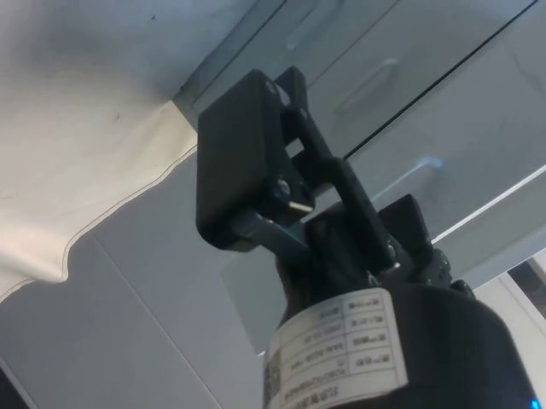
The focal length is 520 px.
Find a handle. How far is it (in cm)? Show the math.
Location: (325, 12)
Opposite edges: (305, 16), (323, 30)
Apparent span = sqrt((323 - 305)^2 + (30 - 16)^2) = 23 px
Physical span: about 2.1 cm
Depth = focal length * physical span / apparent span = 520 * 2.1 / 23 = 47.5 cm
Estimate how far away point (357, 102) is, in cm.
49.9
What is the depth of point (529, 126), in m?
0.294
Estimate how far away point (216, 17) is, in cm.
49.3
